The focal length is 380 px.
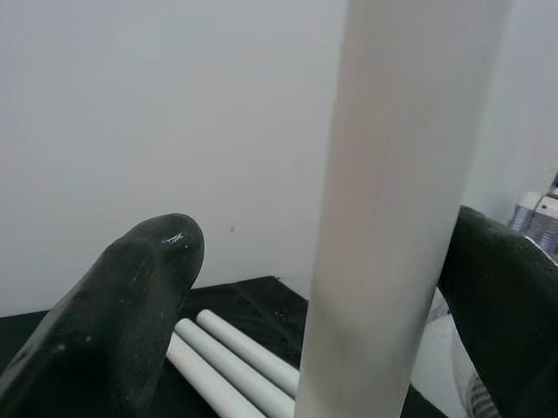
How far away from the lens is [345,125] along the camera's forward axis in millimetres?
75

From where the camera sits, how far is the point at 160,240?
77mm

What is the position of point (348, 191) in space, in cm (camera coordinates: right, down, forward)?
(1.4, -0.3, 7.7)

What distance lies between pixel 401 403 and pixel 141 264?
0.238ft

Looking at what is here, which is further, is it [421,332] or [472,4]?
[421,332]

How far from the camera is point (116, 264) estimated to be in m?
0.067

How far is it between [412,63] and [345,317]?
0.054 meters

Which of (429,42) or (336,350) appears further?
(336,350)

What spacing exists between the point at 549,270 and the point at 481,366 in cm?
2.4

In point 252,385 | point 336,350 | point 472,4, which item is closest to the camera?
point 472,4

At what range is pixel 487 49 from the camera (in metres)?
0.064

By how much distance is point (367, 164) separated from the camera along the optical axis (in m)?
0.073

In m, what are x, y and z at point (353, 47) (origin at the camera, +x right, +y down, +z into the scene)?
(0.014, -0.030, 0.070)

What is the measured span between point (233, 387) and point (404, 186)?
0.447 meters

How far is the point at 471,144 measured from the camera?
0.071 metres

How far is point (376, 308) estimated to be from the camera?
0.080 m

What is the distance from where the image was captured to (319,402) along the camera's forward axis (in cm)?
9.3

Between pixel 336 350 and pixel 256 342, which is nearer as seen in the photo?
pixel 336 350

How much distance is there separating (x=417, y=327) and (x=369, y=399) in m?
0.021

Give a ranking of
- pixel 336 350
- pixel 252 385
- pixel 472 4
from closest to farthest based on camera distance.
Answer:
1. pixel 472 4
2. pixel 336 350
3. pixel 252 385

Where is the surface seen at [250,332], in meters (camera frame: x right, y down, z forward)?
(-0.043, 0.184, 0.563)

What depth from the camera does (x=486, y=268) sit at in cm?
7.3
